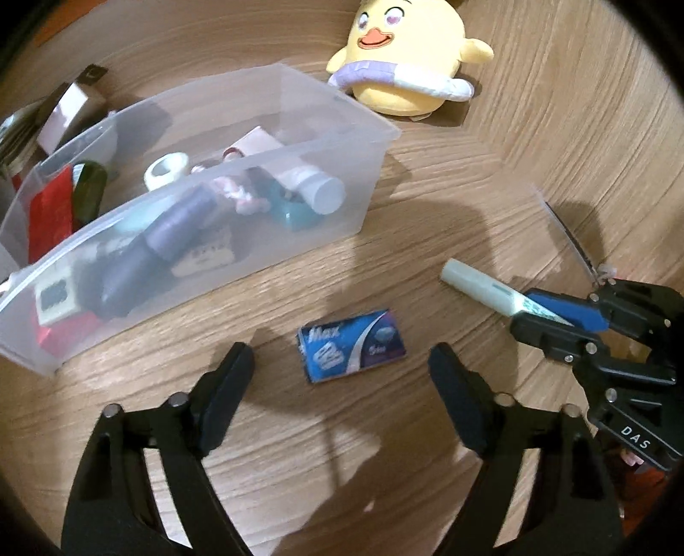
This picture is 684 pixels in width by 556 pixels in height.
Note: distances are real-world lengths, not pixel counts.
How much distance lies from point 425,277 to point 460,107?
0.29 m

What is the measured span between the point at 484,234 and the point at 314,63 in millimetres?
316

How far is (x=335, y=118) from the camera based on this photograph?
0.463ft

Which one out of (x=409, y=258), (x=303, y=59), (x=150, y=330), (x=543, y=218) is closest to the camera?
(x=150, y=330)

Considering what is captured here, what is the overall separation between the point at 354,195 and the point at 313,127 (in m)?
0.08

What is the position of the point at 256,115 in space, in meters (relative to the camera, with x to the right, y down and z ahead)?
(-0.079, -0.150, 0.201)

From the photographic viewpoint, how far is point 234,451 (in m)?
0.09

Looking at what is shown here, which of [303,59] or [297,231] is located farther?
[303,59]

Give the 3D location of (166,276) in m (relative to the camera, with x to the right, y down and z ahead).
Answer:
(-0.083, 0.000, 0.104)

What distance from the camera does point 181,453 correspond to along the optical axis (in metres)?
0.05

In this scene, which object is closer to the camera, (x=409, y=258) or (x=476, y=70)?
(x=409, y=258)

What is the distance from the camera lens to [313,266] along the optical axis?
0.496ft

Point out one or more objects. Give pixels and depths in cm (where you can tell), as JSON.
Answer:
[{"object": "tube", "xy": [479, 289], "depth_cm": 13.4}, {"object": "small blue card pack", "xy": [352, 344], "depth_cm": 12.1}, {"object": "clear plastic bin", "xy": [295, 227]}]

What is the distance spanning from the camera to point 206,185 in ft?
0.26

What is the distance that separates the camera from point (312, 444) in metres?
0.10

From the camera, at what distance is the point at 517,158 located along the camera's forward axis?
0.24 metres

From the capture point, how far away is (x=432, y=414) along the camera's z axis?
11.1 centimetres

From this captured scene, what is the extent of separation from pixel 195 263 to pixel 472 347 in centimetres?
15.2
